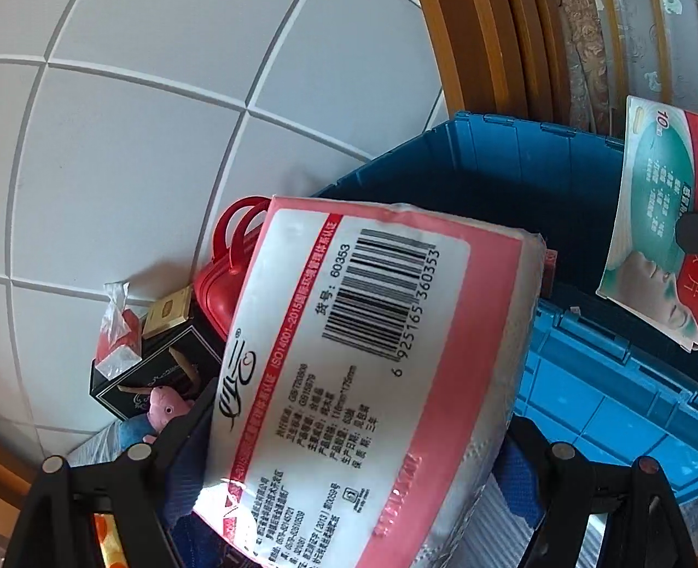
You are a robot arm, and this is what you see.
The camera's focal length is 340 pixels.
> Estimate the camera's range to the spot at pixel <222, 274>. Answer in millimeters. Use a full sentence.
Measured from the camera, the spot at pixel <222, 274> is 503 millimeters away.
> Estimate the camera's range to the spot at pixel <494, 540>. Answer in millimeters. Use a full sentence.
Measured from the camera, the spot at pixel <494, 540> is 306 millimeters away.
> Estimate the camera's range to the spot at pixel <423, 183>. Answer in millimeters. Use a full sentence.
Measured from the camera, the spot at pixel <423, 183> is 582 millimeters away.
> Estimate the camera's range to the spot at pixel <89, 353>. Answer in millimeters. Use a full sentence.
Measured from the camera, the spot at pixel <89, 353> is 567 millimeters away.
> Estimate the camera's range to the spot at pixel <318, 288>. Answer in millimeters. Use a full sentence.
Measured from the camera, the spot at pixel <318, 288> is 87 millimeters away.
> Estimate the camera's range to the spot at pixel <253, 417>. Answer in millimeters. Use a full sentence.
Measured from the camera, the spot at pixel <253, 417> is 81 millimeters away.
